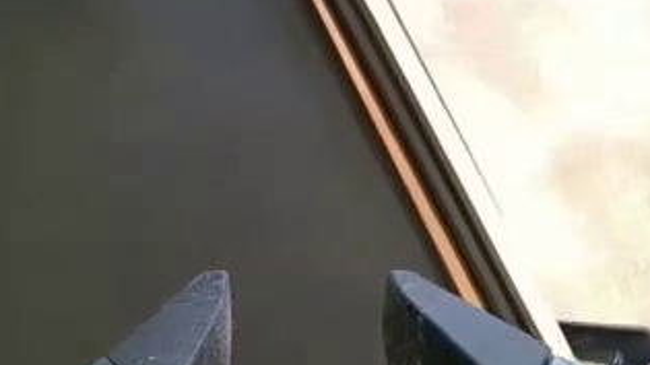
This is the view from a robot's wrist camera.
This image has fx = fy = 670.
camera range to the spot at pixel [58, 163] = 408 mm
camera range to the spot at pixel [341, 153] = 468 mm
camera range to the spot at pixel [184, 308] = 87 mm
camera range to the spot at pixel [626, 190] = 1586 mm
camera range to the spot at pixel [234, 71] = 454 mm
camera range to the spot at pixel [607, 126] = 1601 mm
